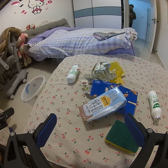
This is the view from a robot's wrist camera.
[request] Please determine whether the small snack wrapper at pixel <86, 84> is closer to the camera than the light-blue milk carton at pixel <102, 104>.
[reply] no
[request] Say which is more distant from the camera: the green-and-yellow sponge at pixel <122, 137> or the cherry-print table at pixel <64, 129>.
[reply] the cherry-print table
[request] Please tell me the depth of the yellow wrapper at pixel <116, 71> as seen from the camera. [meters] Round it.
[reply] 0.29m
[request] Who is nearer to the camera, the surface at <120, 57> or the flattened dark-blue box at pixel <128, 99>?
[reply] the flattened dark-blue box at pixel <128, 99>
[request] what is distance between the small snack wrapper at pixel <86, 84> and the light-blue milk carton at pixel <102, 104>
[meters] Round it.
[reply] 0.11m
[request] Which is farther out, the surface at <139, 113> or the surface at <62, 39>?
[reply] the surface at <62, 39>
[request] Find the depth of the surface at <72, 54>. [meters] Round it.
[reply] 0.68m
